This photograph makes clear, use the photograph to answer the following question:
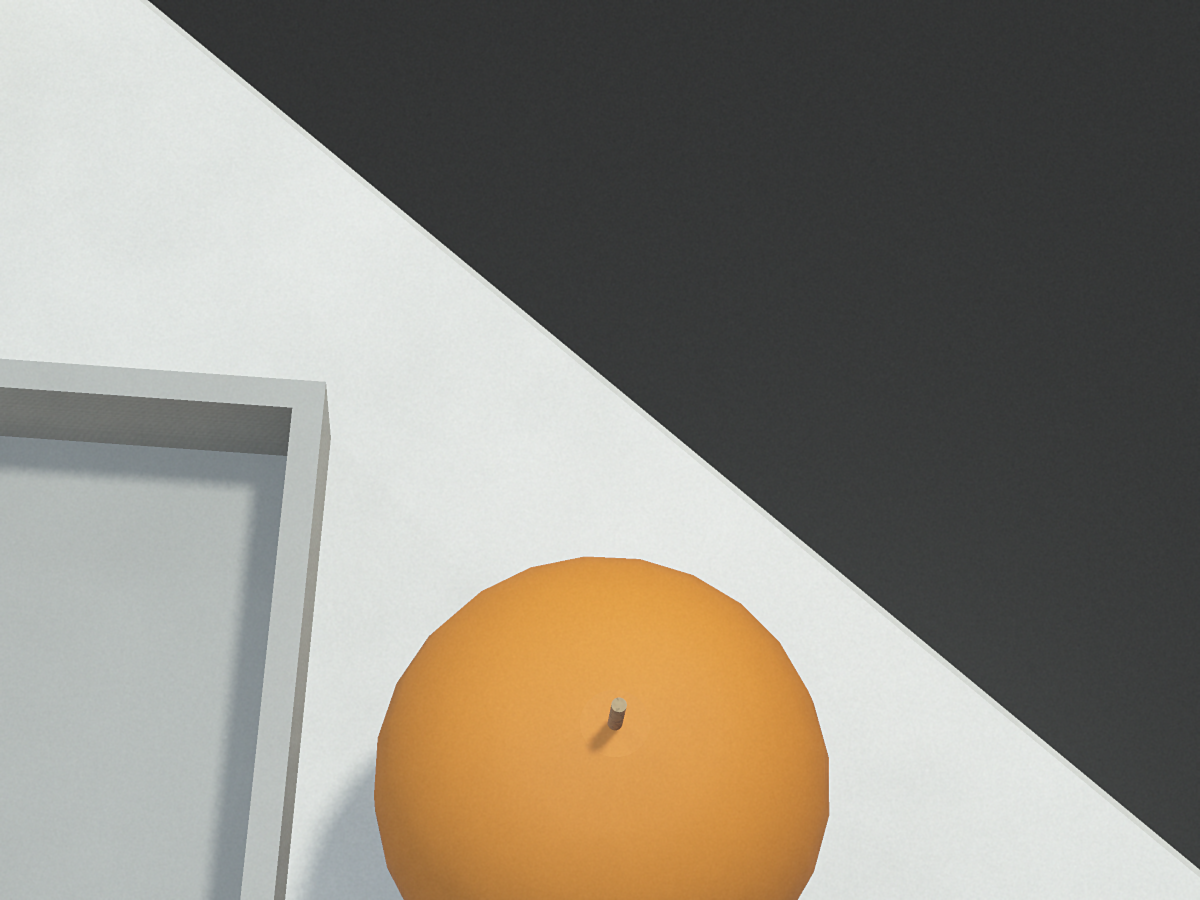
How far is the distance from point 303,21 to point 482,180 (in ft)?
0.491

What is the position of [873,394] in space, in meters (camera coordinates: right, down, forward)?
(0.155, -0.031, 1.498)

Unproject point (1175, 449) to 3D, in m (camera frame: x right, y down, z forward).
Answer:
(0.325, 0.000, 1.496)

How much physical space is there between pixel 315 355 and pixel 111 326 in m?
0.042

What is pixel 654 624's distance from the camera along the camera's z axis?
1.472 ft

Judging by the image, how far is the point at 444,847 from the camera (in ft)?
1.450

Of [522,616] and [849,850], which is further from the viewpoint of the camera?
[849,850]

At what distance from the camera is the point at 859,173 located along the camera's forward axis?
1553 millimetres

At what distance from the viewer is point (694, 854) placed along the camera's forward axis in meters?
0.436

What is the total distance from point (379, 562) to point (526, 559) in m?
0.029

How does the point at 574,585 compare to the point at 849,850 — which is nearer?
the point at 574,585

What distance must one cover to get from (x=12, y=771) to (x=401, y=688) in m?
0.088

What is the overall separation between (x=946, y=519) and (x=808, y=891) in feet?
3.213

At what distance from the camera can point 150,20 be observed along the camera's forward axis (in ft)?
1.870

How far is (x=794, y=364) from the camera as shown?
1502 millimetres

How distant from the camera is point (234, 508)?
524 millimetres

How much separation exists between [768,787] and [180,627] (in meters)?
0.132

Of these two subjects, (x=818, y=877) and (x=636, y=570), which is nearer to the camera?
(x=636, y=570)

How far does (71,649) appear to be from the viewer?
1.677 feet

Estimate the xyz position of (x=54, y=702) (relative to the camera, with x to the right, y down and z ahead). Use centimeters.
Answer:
(-10.5, 4.8, 50.7)

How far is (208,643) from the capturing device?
1.684ft
